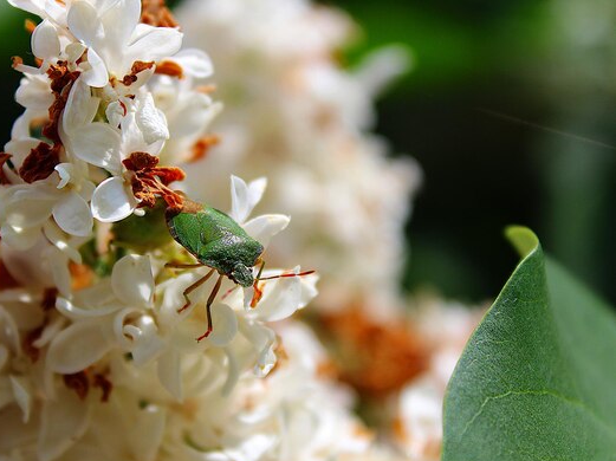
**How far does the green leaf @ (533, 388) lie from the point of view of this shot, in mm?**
176 mm

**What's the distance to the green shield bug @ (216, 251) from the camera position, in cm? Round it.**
17 cm

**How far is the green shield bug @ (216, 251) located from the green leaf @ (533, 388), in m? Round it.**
0.04 m

